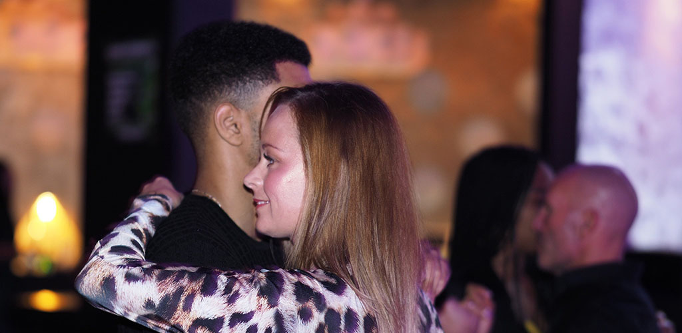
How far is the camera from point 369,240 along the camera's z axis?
4.60 feet

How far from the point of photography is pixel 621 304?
7.72ft

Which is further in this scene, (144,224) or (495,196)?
(495,196)

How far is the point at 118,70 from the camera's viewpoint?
451 cm

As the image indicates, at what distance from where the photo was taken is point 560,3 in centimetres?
445

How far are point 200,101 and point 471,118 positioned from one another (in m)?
4.69

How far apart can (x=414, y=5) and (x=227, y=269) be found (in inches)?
201

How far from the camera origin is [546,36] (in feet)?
15.0

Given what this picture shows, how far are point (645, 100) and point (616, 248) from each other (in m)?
1.88

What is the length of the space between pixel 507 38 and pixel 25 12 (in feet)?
14.9

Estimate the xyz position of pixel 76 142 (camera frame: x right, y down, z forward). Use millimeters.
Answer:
(-2551, -235, 6812)

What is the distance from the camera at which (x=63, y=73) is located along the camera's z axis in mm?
6750

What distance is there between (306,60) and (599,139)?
9.54ft

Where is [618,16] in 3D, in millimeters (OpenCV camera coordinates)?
(1689, -914, 4293)

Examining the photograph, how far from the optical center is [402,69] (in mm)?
6297

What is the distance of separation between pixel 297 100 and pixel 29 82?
6.10 m

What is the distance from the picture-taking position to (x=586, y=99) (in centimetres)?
436

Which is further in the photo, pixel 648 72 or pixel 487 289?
pixel 648 72

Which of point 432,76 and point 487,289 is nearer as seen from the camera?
point 487,289

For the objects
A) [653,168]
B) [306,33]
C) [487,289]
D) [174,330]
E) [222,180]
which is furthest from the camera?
[306,33]

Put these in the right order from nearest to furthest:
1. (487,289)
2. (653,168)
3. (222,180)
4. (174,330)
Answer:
(174,330) → (222,180) → (487,289) → (653,168)

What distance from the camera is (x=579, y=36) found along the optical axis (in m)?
4.43

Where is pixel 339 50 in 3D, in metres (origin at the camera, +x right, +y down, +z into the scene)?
(-0.01, -1.03, 6.31)
